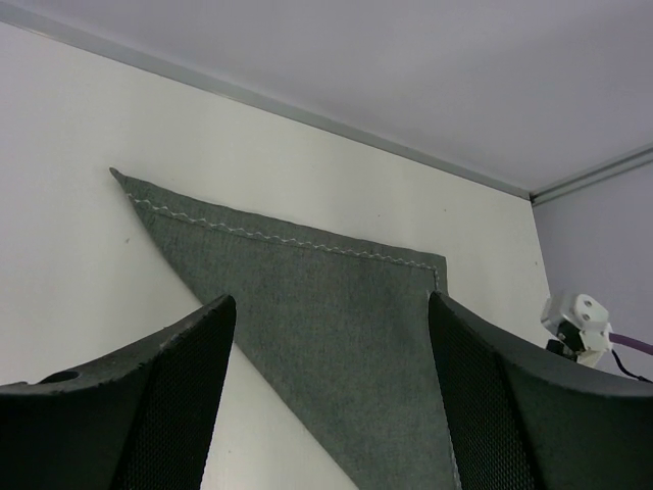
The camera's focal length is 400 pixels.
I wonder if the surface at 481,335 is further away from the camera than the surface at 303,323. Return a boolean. False
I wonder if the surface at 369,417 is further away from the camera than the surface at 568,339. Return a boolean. True
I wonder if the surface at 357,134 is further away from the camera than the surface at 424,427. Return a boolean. True
